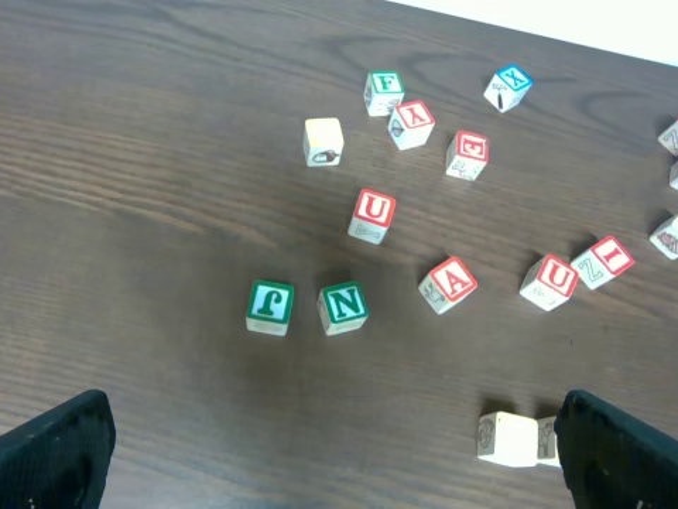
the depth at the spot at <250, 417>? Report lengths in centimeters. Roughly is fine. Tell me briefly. Somewhere near 32 centimetres.
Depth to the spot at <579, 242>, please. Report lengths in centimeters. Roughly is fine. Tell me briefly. The camera is 43 centimetres from the spot at <579, 242>.
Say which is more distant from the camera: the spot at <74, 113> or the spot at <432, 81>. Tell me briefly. That's the spot at <432, 81>.
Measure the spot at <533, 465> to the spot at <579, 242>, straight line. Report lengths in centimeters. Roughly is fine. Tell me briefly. roughly 21 centimetres
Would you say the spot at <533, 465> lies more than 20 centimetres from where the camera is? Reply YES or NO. YES
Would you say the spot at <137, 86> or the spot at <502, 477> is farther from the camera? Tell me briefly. The spot at <137, 86> is further away.
